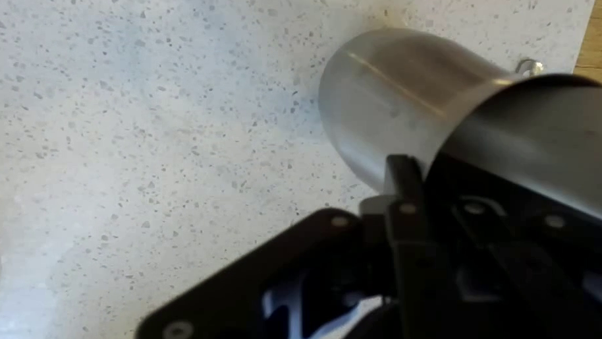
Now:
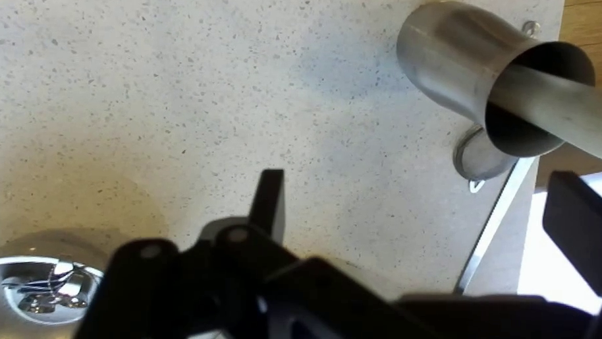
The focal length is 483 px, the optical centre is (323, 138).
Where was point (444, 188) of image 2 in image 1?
hidden
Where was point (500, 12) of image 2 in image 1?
[488, 39]
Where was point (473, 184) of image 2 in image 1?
hidden
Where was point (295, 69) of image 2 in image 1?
[168, 67]
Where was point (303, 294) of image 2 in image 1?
on the gripper
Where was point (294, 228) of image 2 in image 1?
[155, 293]
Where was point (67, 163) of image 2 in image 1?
out of view
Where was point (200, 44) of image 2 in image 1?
[17, 3]
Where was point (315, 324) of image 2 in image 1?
on the gripper
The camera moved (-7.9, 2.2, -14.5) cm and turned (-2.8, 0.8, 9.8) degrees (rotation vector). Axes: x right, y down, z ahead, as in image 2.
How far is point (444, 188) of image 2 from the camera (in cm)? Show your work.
Match in image 1: hidden, so can't triangulate
Estimated depth ≈ 53.4 cm
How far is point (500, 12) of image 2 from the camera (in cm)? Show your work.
Match in image 1: (488, 39)
Lens distortion: small
Without the rotation = (488, 39) rotated by (2.8, -0.8, -9.8) degrees = (461, -12)
Disparity in x = 461 − 500 = -39 px
Pixels from centre = 461 − 323 = 138 px
Depth = (focal length × move right − pixels from centre × move ahead) / disparity = (483 × (-7.9) − 138 × (-14.5)) / (-39) = (-3815.7 − (-2001)) / (-39) = -1814.7 / (-39) = 46.5 cm
